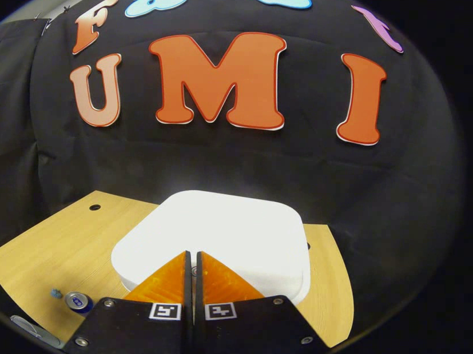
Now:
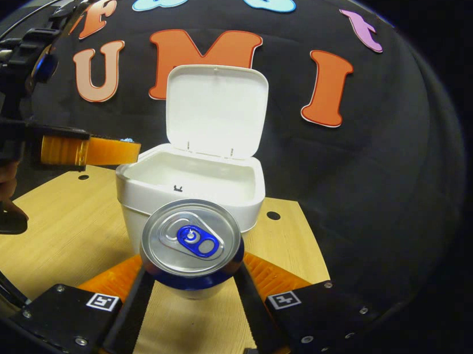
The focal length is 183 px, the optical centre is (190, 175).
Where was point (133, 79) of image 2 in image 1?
[136, 99]
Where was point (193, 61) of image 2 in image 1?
[205, 74]
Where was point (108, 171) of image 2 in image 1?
[121, 199]
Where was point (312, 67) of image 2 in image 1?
[346, 74]
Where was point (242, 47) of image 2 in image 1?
[263, 52]
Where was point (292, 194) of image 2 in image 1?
[322, 218]
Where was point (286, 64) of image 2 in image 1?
[316, 72]
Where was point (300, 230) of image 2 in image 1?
[331, 260]
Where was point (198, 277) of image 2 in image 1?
moved
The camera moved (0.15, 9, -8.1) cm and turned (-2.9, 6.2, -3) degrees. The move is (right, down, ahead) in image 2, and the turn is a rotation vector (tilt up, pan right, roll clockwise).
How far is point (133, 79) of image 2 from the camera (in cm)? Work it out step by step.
In image 1: (136, 99)
Lens distortion: too large to triangulate
Estimated depth: about 54.5 cm
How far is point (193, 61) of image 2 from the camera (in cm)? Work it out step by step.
In image 1: (205, 74)
Lens distortion: too large to triangulate
Estimated depth: about 45.3 cm
